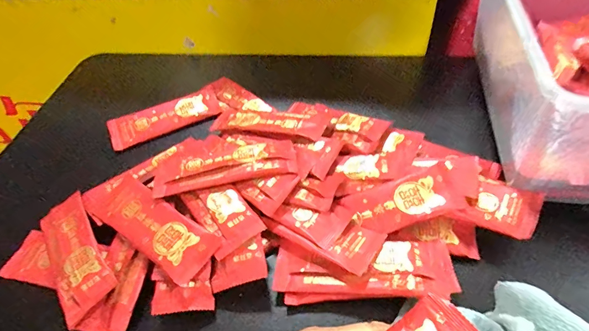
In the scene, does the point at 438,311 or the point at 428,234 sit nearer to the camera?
the point at 438,311

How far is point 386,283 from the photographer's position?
0.294m

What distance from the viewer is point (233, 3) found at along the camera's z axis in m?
0.551

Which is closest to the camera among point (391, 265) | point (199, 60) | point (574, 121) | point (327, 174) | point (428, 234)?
point (574, 121)

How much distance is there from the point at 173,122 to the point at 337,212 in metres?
0.248

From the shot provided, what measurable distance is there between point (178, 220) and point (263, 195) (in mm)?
78

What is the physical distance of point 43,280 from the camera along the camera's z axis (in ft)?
1.091

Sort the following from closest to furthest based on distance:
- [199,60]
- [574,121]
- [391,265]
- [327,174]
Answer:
[574,121], [391,265], [327,174], [199,60]

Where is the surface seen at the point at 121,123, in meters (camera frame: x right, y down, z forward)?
(-0.215, -0.053, 0.461)

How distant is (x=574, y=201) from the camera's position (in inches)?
12.78

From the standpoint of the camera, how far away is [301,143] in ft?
1.264

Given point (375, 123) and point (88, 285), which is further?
point (375, 123)

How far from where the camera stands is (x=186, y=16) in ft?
1.776

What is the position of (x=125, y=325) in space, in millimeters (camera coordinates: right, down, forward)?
(-135, 128, 296)

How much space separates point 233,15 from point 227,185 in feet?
1.121

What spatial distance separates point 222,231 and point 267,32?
42.6cm

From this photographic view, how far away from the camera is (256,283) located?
31.4 centimetres

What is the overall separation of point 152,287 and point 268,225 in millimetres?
108

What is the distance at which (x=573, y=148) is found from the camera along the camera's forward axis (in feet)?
0.896

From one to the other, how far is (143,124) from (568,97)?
425mm

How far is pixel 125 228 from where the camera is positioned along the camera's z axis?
339 millimetres

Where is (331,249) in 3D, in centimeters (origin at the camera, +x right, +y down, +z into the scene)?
(3.1, 7.0, 31.1)

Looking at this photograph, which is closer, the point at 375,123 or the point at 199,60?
the point at 375,123
